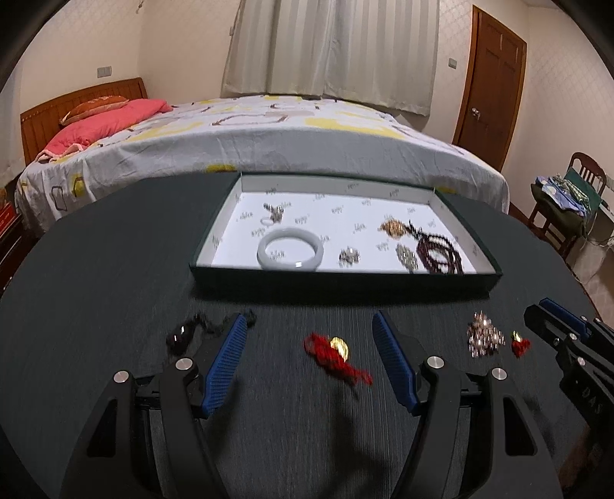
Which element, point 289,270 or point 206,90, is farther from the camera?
point 206,90

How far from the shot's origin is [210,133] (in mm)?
466

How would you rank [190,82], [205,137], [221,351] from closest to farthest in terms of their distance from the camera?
[221,351] → [205,137] → [190,82]

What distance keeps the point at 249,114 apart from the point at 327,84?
114.8 cm

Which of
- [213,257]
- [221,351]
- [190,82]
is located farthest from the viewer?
[190,82]

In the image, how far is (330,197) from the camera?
35.5 centimetres

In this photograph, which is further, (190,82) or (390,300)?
(190,82)

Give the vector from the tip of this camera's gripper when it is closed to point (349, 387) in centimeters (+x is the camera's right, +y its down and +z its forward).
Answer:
(2.9, 5.9, 1.9)

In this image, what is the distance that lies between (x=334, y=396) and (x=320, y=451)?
0.042 meters

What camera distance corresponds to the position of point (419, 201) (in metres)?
0.371

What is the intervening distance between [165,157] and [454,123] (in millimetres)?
2274

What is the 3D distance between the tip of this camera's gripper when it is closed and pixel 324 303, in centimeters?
7.8

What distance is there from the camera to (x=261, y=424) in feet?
0.407

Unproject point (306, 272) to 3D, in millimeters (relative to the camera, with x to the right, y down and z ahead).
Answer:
(-2, 12, 185)

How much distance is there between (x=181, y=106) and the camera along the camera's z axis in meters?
1.313

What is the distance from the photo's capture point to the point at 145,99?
970mm

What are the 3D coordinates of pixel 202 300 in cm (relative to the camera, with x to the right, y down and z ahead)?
(-9.8, 4.0, 19.7)

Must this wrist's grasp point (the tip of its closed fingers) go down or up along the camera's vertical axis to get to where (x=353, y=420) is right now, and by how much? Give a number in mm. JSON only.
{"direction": "down", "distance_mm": 77}

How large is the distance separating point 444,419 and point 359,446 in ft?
0.347

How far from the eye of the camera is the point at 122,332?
15.6cm

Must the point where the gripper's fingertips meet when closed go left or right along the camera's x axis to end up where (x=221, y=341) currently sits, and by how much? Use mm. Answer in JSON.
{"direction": "left", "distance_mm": 35}

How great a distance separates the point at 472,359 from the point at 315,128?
51.5 cm

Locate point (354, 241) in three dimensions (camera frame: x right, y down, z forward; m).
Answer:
(0.053, -0.019, 0.276)

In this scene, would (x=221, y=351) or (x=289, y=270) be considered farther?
(x=289, y=270)

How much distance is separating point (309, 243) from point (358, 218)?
9.2 cm

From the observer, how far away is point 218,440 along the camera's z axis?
0.362ft

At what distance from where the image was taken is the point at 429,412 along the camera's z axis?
0.050 meters
